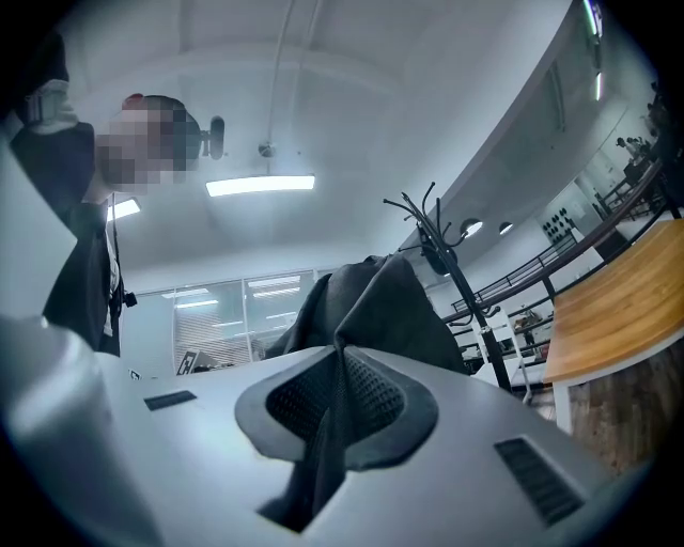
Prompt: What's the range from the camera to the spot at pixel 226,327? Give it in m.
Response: 1.80m, roughly.

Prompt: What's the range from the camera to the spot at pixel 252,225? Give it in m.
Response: 2.50m, roughly.

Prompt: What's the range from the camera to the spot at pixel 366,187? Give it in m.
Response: 2.83m, roughly.

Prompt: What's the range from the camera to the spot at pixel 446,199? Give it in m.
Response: 1.63m, roughly.

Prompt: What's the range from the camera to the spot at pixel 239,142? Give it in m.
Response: 1.65m, roughly.

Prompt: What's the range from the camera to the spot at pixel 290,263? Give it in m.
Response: 2.53m, roughly.

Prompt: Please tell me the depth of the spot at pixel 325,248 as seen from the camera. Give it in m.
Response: The camera is 2.88m from the spot at pixel 325,248.

